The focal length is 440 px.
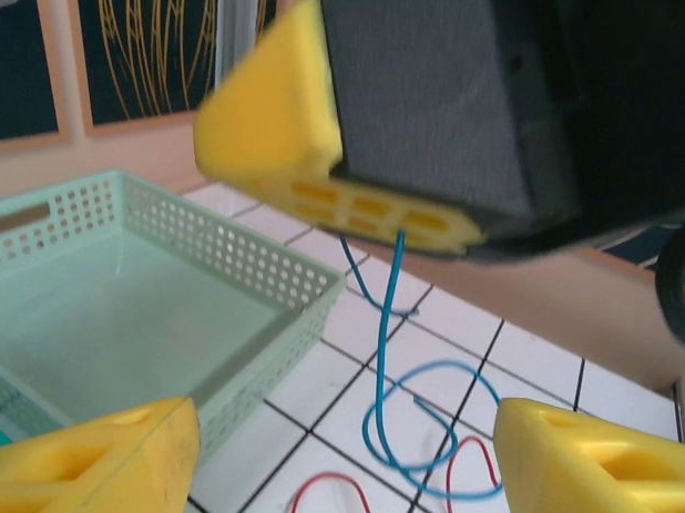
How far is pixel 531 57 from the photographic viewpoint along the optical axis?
0.086 meters

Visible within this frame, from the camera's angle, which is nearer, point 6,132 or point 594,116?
point 594,116

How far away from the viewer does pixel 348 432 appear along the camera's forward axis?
37.8 centimetres

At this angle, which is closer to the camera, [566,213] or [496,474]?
[566,213]

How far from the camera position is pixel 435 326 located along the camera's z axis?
0.524 metres

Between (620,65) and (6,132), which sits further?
(6,132)

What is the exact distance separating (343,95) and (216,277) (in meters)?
0.464

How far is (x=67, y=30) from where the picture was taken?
0.482 metres

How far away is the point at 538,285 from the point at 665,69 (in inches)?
21.73

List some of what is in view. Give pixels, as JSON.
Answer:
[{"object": "blue cable", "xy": [382, 322]}]

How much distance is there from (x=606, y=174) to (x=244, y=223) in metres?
0.595

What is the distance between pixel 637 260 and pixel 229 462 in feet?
1.605

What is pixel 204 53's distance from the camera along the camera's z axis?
0.651 m

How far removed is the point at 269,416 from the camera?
37.7cm

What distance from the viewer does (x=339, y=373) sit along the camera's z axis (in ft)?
1.420

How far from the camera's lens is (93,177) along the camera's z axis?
1.653 feet

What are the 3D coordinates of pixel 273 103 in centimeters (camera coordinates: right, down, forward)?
(-1.3, -2.9, 8.2)

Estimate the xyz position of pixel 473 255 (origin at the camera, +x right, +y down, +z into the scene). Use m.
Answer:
(0.032, 0.000, 0.108)
